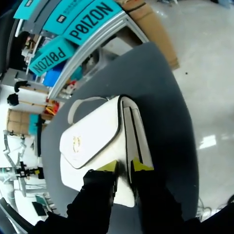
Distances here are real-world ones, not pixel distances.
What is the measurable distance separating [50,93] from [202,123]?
1342 millimetres

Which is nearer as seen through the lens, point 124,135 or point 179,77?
point 124,135

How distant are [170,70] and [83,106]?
0.755ft

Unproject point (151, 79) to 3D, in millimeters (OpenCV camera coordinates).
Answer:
(55, -61, 151)

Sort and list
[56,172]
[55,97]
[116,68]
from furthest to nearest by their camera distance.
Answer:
[55,97] → [56,172] → [116,68]

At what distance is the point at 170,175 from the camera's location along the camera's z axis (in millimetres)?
105

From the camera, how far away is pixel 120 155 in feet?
0.38

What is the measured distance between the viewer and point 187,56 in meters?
0.72

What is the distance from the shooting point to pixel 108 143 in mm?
134

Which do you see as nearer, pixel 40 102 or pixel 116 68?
pixel 116 68

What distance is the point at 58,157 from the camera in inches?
14.97

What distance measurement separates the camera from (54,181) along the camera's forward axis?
1.421 ft

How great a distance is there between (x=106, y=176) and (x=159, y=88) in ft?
0.44

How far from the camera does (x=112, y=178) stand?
0.242 feet

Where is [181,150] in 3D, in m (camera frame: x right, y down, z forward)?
(0.079, 0.041, 0.104)

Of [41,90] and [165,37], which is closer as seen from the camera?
[165,37]

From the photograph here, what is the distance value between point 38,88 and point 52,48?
3.33m

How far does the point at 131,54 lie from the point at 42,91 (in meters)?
3.85

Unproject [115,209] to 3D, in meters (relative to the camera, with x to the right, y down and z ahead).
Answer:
(-0.007, 0.186, 0.147)

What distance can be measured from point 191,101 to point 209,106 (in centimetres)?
17.4

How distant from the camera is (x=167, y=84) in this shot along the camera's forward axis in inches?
5.22

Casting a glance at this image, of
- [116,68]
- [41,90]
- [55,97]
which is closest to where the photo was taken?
[116,68]

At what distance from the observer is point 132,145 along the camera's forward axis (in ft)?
0.37
